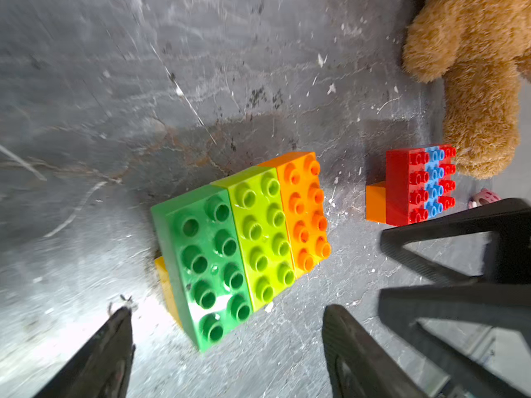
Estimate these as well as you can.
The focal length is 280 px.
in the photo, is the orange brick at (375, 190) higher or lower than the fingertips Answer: In the photo, the orange brick at (375, 190) appears higher than the fingertips.
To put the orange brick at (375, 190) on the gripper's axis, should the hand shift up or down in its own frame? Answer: In the tool frame, the vertical direction toward the orange brick at (375, 190) is down.
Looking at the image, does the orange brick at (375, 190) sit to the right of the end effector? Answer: yes
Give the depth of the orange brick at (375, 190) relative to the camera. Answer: The distance from the camera to the orange brick at (375, 190) is 26.0 cm.
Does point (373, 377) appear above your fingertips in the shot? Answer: No.
